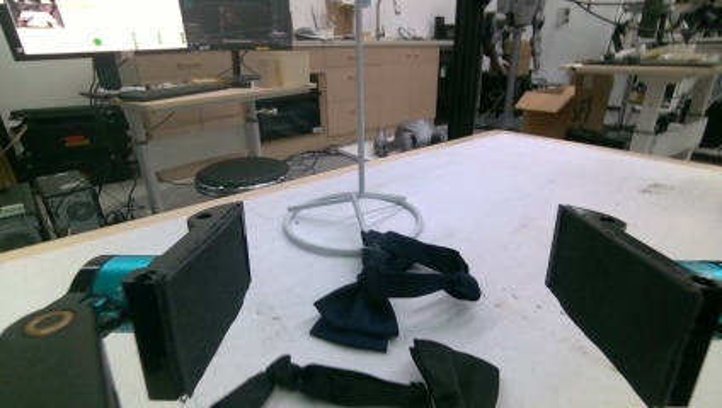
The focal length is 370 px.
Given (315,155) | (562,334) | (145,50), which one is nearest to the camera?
(562,334)

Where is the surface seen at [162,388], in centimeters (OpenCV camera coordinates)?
(-3.6, 3.3, 6.6)

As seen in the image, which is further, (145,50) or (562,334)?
(145,50)

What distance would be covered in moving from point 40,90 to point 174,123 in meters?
0.81

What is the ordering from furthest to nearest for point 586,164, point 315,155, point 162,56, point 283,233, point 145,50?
1. point 315,155
2. point 162,56
3. point 145,50
4. point 586,164
5. point 283,233

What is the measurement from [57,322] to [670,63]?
7.429 feet

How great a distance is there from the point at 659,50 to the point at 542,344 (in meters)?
2.58

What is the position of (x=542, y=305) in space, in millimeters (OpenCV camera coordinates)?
(122, 69, 248)

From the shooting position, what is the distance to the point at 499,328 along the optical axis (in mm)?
227

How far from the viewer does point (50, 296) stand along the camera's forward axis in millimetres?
264

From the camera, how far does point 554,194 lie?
16.95 inches

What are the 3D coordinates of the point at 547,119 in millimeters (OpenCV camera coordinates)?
(1081, -489, 2139)

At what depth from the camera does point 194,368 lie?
70mm

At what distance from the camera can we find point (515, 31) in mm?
3248

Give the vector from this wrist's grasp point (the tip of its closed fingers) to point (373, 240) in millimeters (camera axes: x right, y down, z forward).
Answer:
(0, 22, 180)

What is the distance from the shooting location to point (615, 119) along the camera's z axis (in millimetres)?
3531

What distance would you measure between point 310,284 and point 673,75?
6.463 ft

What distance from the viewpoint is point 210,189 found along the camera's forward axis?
3.786 feet

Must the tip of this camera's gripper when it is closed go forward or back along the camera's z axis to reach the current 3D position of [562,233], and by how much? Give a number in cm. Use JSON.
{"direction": "back", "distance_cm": 1.9}

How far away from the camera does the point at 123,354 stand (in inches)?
8.34

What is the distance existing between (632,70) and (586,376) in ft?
6.44

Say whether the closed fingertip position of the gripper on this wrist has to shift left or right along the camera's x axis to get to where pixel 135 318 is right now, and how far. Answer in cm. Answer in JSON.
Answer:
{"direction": "left", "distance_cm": 4.8}

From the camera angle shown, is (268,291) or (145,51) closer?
(268,291)

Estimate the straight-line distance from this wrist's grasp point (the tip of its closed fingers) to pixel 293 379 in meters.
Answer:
0.12

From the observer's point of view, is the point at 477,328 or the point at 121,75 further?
the point at 121,75

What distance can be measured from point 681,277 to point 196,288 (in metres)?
0.09

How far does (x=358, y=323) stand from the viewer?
0.22m
